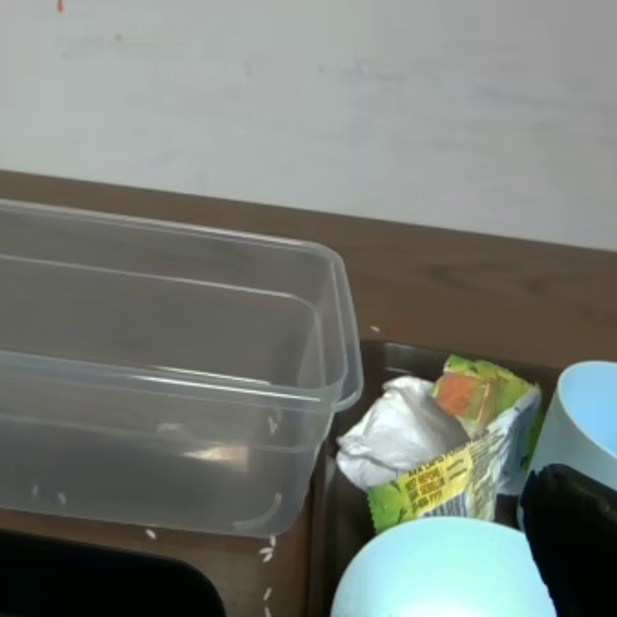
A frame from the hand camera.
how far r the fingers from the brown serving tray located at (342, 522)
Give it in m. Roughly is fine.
0.21
